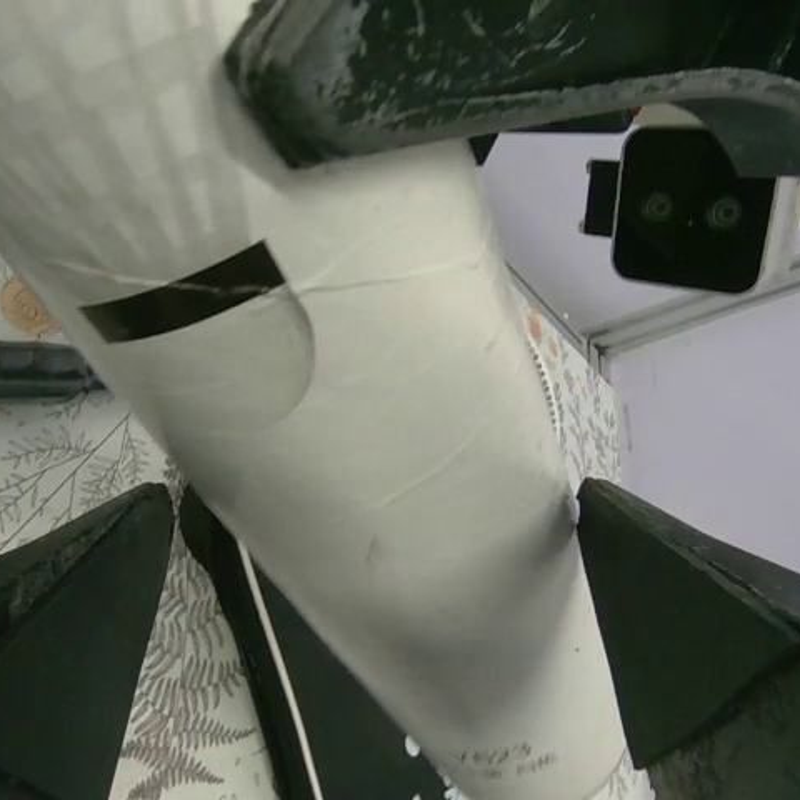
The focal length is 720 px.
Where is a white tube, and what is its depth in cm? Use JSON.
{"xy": [340, 407], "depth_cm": 9.5}
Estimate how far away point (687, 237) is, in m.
0.19
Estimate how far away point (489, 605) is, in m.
0.13
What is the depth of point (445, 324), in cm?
9.7
